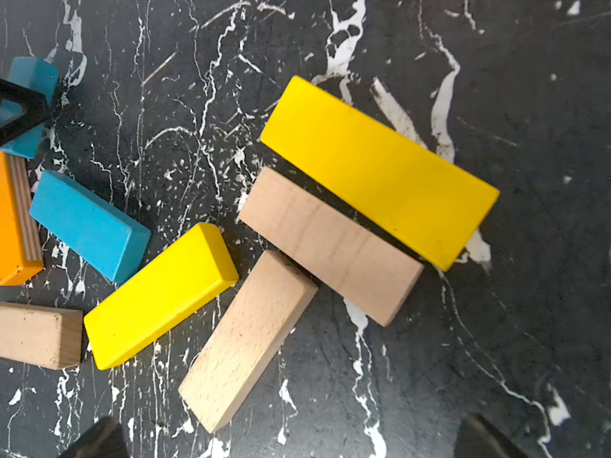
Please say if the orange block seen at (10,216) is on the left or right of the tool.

left

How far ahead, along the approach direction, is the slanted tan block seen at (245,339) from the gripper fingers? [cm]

5.4 centimetres

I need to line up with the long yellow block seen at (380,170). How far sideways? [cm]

3.1 centimetres right

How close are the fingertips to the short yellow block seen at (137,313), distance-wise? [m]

0.116 metres

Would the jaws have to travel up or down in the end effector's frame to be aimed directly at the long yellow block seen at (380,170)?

up

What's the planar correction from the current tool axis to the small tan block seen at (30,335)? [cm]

16.1 centimetres left / 6.4 centimetres down

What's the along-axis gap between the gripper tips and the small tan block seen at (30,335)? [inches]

4.1 inches

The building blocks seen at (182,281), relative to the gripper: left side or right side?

left

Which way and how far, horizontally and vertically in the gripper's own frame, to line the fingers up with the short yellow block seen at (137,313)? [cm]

7.9 centimetres left / 2.9 centimetres down

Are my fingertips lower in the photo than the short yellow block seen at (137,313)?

yes

